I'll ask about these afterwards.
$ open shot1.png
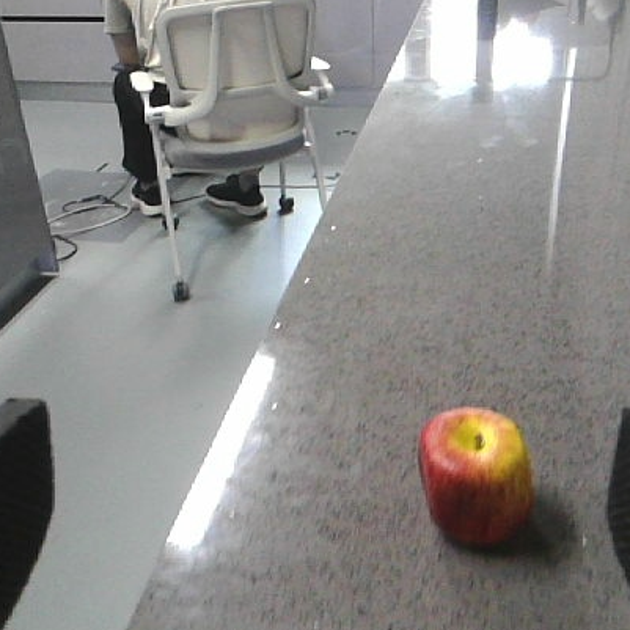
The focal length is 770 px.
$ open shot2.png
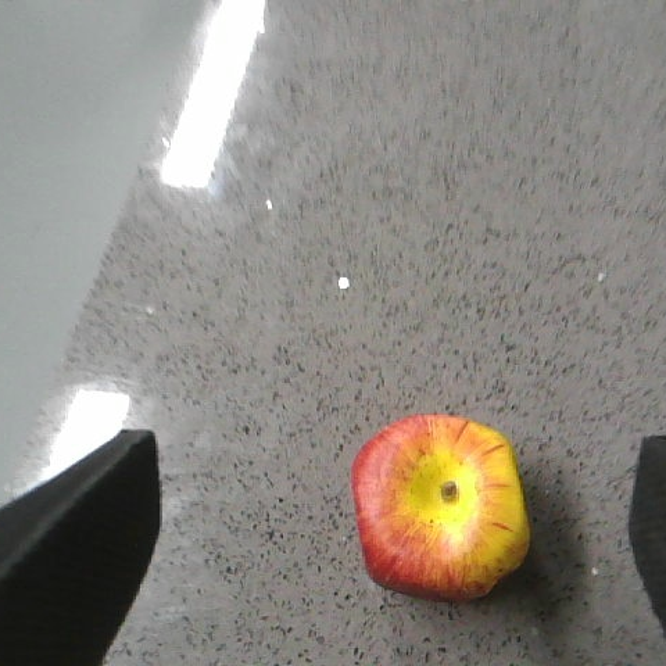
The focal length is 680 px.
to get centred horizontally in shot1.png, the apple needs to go left.
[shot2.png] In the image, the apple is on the right.
